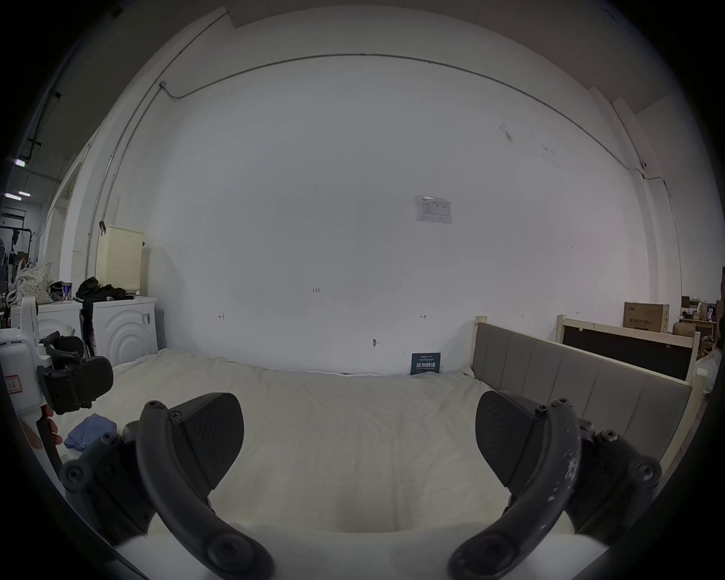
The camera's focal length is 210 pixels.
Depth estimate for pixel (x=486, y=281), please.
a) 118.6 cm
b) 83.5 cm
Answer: a
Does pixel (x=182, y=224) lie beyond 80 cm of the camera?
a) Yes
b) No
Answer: a
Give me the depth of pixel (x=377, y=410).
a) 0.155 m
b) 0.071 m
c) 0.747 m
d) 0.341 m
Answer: c
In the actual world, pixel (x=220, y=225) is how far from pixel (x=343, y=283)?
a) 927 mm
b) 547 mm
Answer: a
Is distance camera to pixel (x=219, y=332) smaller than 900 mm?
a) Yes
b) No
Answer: b
